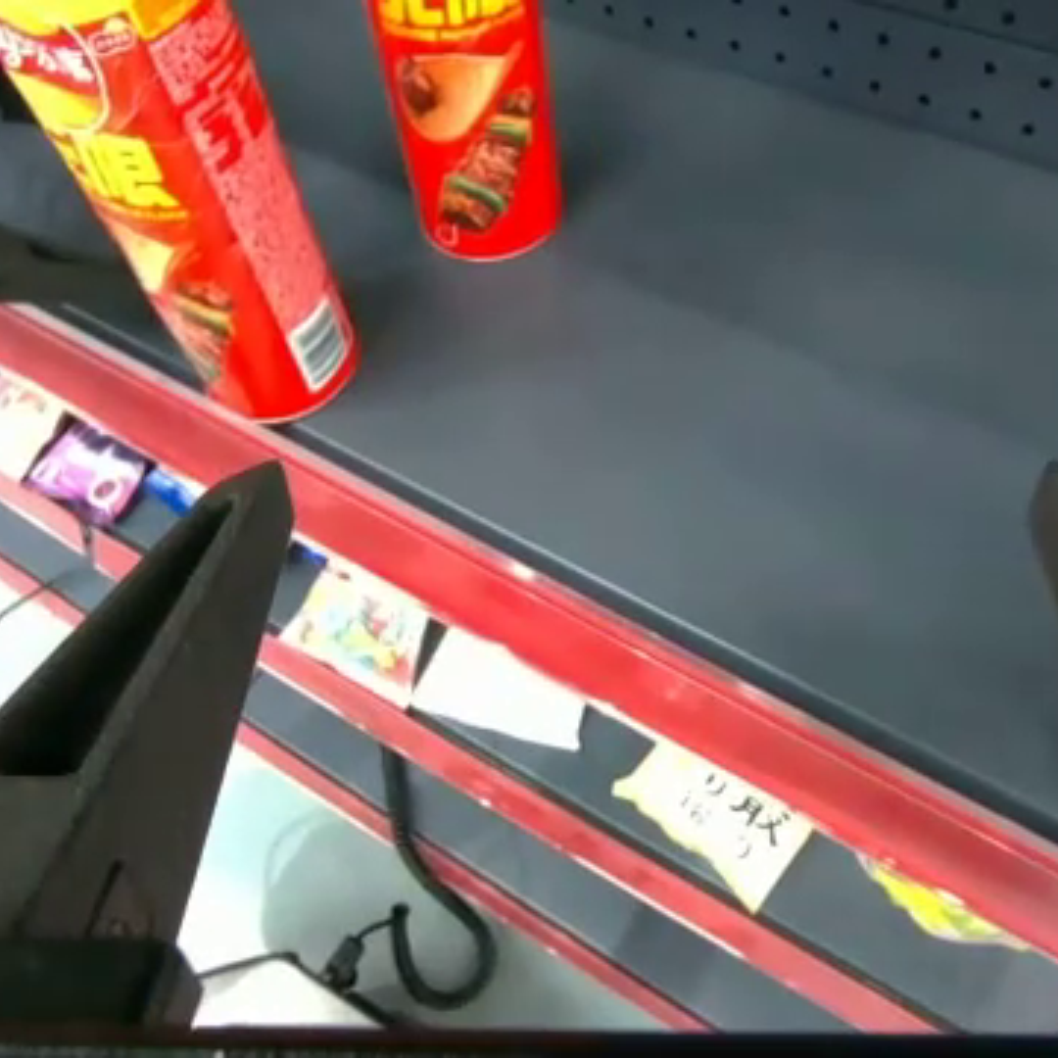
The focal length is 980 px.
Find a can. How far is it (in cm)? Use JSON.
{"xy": [130, 72], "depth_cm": 25.4}
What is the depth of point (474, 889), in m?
1.115
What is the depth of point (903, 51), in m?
0.443
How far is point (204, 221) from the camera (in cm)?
29.9
